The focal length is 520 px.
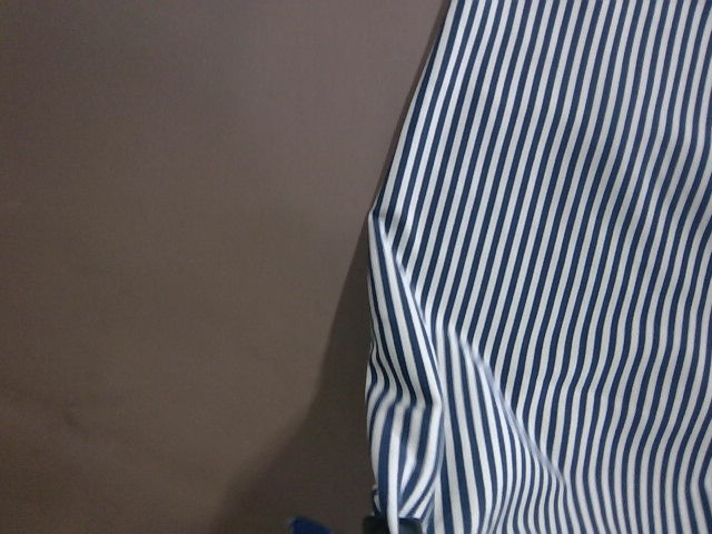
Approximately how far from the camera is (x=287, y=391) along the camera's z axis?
0.773 ft

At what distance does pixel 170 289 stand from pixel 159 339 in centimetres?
2.3

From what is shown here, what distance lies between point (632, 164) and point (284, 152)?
160mm

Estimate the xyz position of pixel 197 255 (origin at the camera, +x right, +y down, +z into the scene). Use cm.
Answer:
(-7.2, -0.7, 23.5)

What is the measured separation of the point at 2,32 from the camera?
23.2cm

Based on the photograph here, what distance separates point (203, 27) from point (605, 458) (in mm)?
279

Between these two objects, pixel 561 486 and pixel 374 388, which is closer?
pixel 374 388

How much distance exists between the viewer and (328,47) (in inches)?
9.27

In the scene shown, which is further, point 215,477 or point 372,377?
point 215,477

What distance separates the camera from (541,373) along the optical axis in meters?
0.245

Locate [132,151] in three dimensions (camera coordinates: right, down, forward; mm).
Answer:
(-101, -53, 234)

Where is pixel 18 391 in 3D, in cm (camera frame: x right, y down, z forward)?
(-15.3, 5.5, 23.3)

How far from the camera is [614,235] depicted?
244mm

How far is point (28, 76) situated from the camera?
0.232m

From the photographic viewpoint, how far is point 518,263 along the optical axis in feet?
0.783

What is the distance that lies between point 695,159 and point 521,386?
0.135m

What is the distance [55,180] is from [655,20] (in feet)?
0.947

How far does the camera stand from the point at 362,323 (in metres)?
0.236

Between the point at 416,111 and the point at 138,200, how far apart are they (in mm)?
132

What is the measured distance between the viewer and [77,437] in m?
0.233
